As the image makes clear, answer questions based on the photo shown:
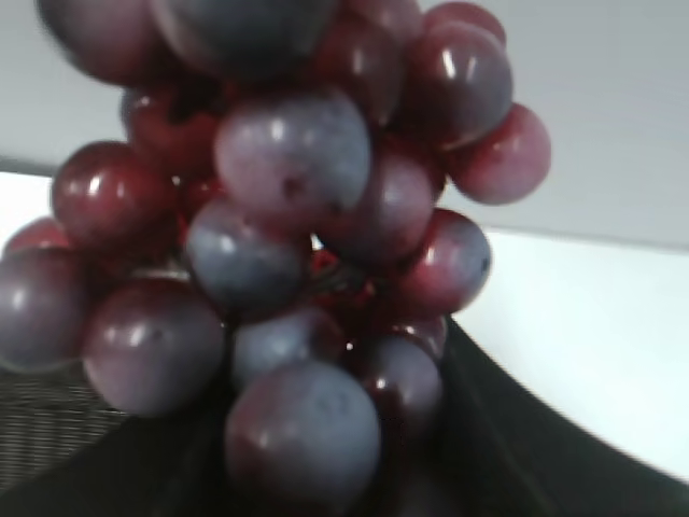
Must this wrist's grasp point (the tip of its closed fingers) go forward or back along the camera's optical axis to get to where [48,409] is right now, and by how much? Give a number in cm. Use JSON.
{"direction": "forward", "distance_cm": 25.0}

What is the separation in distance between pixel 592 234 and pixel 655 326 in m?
0.10

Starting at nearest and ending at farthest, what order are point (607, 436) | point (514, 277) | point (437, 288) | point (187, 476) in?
point (187, 476), point (437, 288), point (607, 436), point (514, 277)

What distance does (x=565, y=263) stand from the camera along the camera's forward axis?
18.06 inches

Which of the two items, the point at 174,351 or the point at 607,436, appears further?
the point at 607,436

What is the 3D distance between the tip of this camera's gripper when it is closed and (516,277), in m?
0.36

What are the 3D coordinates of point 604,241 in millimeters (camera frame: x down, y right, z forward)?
(3, 232, 478)

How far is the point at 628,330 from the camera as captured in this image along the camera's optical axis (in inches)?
17.07

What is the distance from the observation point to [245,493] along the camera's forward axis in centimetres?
7.2

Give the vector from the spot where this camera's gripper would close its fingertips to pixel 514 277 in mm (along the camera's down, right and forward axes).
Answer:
(8, 145, 333)

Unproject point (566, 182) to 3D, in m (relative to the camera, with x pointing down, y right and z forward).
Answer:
(-0.052, 0.203, 0.490)

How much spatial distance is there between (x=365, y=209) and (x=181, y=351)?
34mm

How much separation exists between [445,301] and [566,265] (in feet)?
1.33

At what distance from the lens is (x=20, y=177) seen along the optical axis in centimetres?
50.6

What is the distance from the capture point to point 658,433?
1.307 ft

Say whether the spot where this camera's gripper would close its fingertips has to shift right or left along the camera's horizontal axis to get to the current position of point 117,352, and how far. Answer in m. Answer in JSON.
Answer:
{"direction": "left", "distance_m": 0.031}

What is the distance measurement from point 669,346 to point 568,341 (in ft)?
0.26

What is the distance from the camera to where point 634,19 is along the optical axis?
0.35 metres

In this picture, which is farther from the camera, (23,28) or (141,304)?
(23,28)

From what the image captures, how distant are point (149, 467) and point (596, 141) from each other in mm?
471

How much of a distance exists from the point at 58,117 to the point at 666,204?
58.3 cm

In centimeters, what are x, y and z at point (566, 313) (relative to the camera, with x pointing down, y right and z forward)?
(6.2, 18.2, 44.1)

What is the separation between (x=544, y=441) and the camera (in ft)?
0.23

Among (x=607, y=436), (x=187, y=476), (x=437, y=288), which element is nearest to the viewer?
(x=187, y=476)

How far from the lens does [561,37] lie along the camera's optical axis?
36.8cm

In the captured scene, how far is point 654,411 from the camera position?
1.328ft
